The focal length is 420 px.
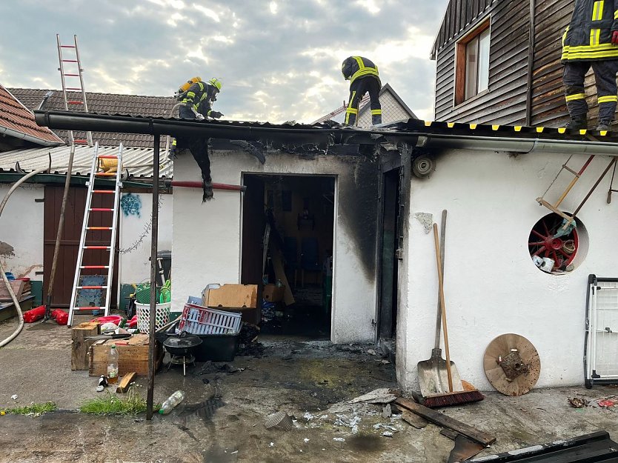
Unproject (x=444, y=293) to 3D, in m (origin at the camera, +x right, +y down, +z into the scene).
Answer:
(1.54, 0.70, 4.77)

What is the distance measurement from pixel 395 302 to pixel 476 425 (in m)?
2.70

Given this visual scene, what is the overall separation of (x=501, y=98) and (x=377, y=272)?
4362mm

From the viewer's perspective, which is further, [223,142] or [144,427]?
[223,142]

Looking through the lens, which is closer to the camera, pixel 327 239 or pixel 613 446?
pixel 613 446

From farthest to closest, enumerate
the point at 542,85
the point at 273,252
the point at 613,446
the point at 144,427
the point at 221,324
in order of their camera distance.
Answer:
the point at 273,252 > the point at 542,85 > the point at 221,324 > the point at 144,427 > the point at 613,446

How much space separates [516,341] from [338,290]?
2.61 metres

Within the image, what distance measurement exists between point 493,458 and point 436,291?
1893 mm

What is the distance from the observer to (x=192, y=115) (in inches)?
310

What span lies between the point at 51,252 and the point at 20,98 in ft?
27.6

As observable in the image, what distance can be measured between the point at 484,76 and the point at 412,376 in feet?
22.8

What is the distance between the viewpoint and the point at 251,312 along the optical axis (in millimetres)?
6883

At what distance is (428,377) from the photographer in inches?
183

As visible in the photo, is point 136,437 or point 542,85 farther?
point 542,85

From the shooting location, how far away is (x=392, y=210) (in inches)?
250

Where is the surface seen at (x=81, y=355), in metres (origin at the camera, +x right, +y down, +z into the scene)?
(-2.88, 1.58, 5.35)

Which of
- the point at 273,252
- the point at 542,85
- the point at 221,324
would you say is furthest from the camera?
the point at 273,252

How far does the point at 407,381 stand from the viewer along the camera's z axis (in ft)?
15.6

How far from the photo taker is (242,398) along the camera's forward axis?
462cm

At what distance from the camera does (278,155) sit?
6316 millimetres

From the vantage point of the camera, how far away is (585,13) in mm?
5008

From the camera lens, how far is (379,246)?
21.2ft

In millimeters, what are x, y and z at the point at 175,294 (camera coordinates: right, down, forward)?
(-1962, 929, 6219)
